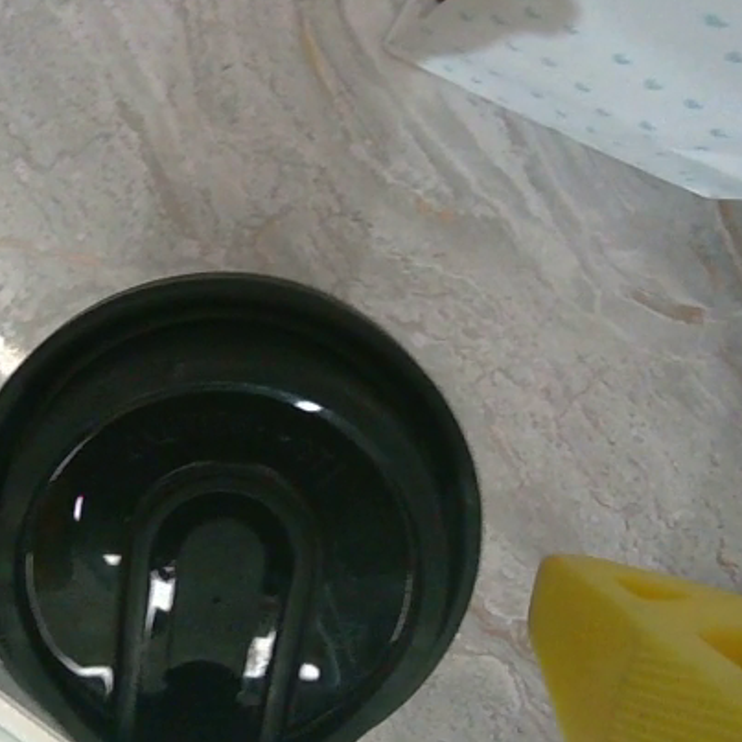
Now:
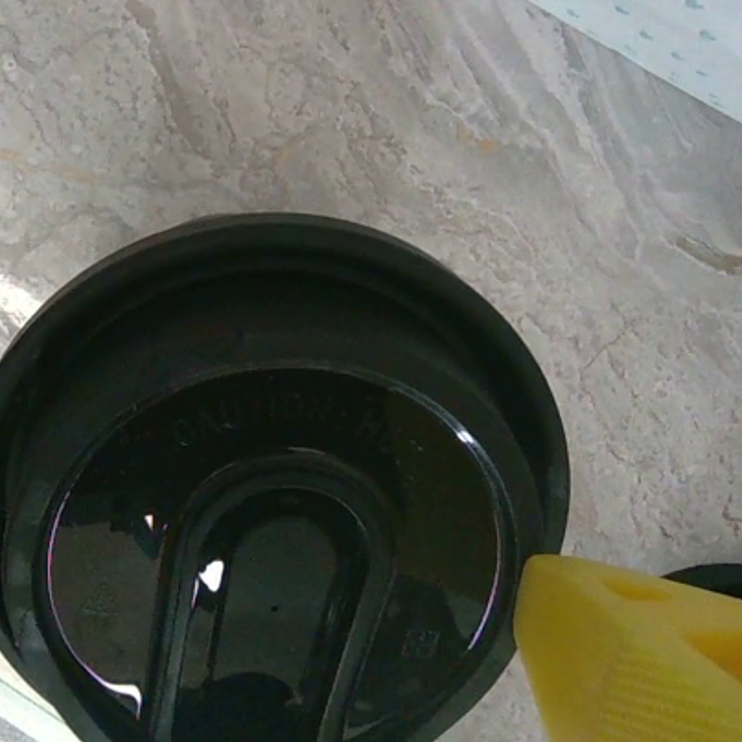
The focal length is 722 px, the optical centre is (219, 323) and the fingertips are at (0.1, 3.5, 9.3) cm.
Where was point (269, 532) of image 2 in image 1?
[208, 531]
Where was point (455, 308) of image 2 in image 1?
[367, 344]
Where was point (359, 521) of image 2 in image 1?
[283, 522]
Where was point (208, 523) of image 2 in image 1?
[158, 522]
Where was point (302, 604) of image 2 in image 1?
[239, 597]
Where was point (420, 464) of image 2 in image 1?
[330, 471]
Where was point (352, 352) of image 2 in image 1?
[269, 379]
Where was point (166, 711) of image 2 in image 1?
[130, 695]
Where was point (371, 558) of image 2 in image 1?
[296, 557]
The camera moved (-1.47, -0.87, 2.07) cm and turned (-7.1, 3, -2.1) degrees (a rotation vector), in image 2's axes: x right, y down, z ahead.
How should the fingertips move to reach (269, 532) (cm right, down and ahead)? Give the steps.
Match in image 1: (208, 531)
Lens distortion: small
Corrected for the turn = (208, 531) rotated by (7.1, -3, 2.1) degrees = (165, 436)
Disparity in x = 165 - 269 = -104 px
Pixels from centre = 165 - 219 = -54 px
Depth = (focal length * move right - pixels from centre * move ahead) / disparity = (722 * (-1.47) - (-54) * 2.07) / (-104) = (-1061.34 - (-111.78)) / (-104) = -949.56 / (-104) = 9.1 cm
Right of the camera = (x - centre x) * depth / focal length = (269 - 219) * 9.1 / 722 = 0.6 cm
Down from the camera = (y - centre y) * depth / focal length = (532 - 323) * 9.1 / 722 = 2.6 cm
Offset = (right, down, depth) - fingertips = (0.6, 2.6, 9.1) - (0.1, 3.5, 9.3) = (0.5, -0.9, -0.2) cm
Would closing now pinch that exact spot? yes
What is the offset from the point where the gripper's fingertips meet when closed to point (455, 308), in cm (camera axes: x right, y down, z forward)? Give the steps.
Match in image 1: (367, 344)
Lens distortion: small
Corrected for the turn = (367, 344) rotated by (7.1, -3, 2.1) degrees = (329, 259)
Disparity in x = 329 - 455 = -126 px
Pixels from centre = 329 - 219 = 110 px
Depth = (focal length * move right - pixels from centre * move ahead) / disparity = (722 * (-1.47) - 110 * 2.07) / (-126) = (-1061.34 - 227.7) / (-126) = -1289.04 / (-126) = 10.2 cm
Right of the camera = (x - centre x) * depth / focal length = (455 - 219) * 10.2 / 722 = 3.3 cm
Down from the camera = (y - centre y) * depth / focal length = (308 - 323) * 10.2 / 722 = -0.2 cm
Offset = (right, down, depth) - fingertips = (3.3, -0.2, 10.2) - (0.1, 3.5, 9.3) = (3.2, -3.7, 0.9) cm
Would closing now pinch that exact spot? no
